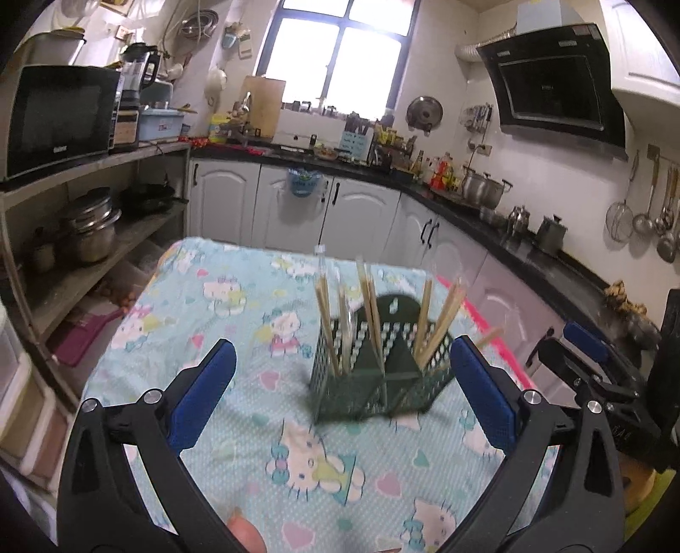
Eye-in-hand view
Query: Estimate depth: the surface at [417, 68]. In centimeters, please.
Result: 153.9cm
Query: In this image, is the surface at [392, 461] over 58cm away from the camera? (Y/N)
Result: N
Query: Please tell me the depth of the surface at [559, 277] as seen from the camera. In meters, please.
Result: 0.595m
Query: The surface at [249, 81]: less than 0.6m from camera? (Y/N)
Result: N
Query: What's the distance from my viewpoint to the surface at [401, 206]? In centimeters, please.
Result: 145.4cm
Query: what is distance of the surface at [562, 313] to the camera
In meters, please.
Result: 0.449m
